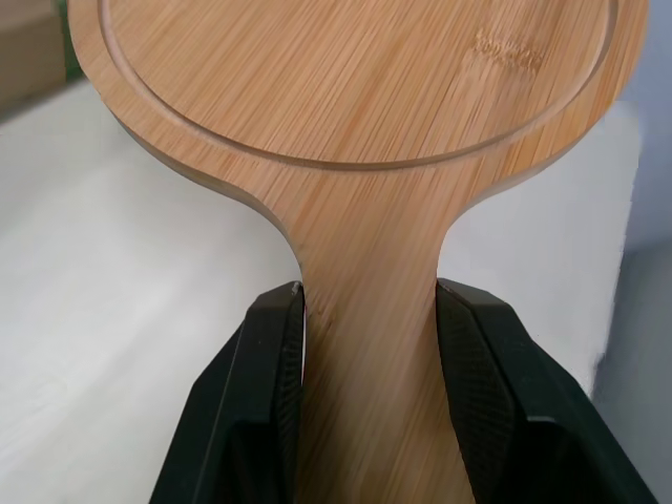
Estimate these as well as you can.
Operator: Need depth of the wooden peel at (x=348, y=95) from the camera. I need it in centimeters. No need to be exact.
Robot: 12 cm
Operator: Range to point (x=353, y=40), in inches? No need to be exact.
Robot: 5 in
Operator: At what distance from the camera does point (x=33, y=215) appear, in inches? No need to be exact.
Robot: 7 in
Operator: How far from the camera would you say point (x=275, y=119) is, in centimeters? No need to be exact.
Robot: 11 cm
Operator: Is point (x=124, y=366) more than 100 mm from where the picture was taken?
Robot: Yes
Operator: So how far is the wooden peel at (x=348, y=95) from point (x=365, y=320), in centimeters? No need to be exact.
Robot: 6 cm
